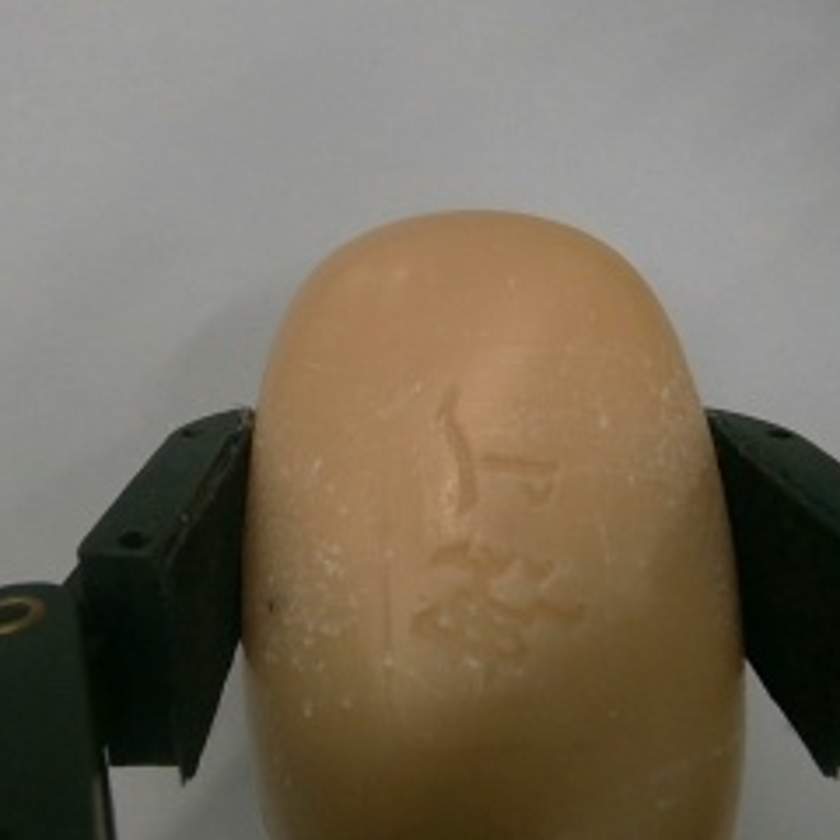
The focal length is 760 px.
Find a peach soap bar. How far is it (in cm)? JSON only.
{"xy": [491, 603], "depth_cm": 7.0}
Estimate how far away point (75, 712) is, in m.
0.054
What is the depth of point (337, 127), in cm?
16.6
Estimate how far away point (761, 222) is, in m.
0.158
